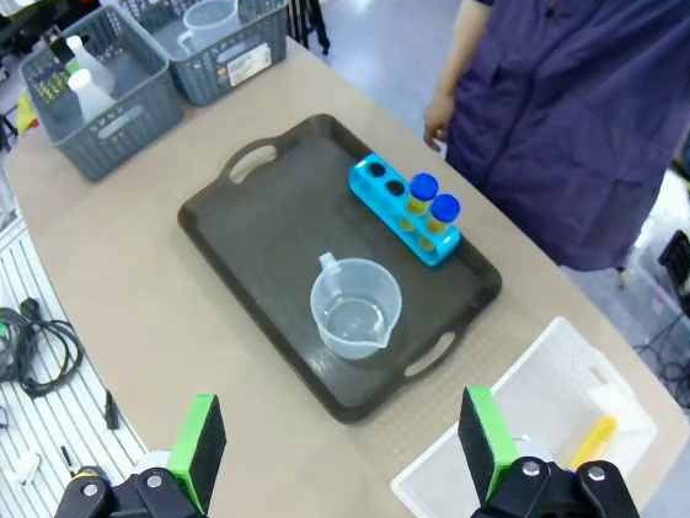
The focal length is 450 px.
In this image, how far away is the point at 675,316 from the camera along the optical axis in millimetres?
1384

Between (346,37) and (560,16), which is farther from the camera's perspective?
(346,37)

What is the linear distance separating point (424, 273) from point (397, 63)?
1.713 m

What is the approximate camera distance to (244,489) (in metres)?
0.489

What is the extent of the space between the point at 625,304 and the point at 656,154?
4.131ft

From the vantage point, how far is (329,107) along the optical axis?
720 mm

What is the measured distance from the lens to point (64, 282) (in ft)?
1.971

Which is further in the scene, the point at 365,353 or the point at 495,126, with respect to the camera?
the point at 495,126

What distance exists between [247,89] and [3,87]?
2.351m

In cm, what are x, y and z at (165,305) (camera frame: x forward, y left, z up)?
(58.5, 24.9, -6.4)

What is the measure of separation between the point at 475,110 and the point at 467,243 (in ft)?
0.757

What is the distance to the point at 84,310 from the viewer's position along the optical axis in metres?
0.583

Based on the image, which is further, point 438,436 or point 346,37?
point 346,37

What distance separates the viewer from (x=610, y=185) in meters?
0.540

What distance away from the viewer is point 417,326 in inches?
22.43

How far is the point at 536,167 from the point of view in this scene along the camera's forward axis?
0.604 m

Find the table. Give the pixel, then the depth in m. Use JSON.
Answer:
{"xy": [162, 290], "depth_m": 0.593}

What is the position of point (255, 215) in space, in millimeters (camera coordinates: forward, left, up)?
(634, 129, 63)
